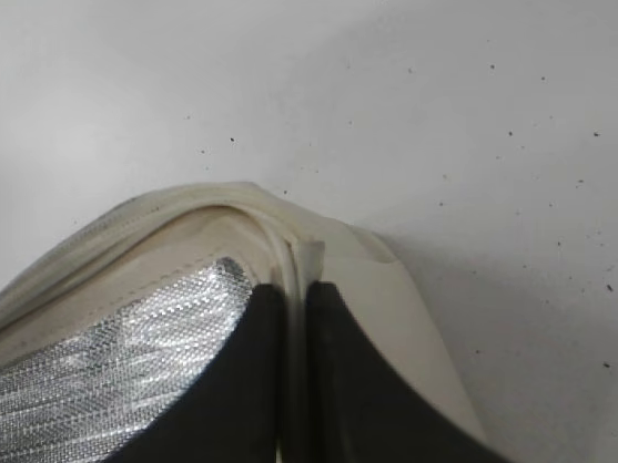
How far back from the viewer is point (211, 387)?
80mm

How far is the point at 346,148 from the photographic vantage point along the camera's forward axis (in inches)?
9.49

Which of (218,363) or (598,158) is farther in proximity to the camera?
(598,158)

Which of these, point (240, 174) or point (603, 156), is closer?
point (603, 156)

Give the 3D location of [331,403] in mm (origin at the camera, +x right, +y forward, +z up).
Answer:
(3, 76, -24)

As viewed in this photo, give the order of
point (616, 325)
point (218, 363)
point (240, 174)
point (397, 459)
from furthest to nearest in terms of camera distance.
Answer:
point (240, 174)
point (616, 325)
point (218, 363)
point (397, 459)

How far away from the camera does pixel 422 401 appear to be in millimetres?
77

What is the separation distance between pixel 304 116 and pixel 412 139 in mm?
52

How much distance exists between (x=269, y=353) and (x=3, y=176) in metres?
0.315

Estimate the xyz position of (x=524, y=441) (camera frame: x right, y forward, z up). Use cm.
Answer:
(8.0, 20.8, -7.8)

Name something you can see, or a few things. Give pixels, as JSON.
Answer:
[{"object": "grey window", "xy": [89, 379]}]

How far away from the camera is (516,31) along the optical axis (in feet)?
0.709

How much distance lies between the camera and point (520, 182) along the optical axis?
21.3cm

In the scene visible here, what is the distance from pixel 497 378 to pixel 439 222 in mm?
64

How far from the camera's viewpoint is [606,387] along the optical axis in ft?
0.651

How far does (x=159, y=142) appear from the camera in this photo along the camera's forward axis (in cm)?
28.5

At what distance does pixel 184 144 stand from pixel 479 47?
0.485 ft

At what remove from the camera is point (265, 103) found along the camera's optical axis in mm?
259
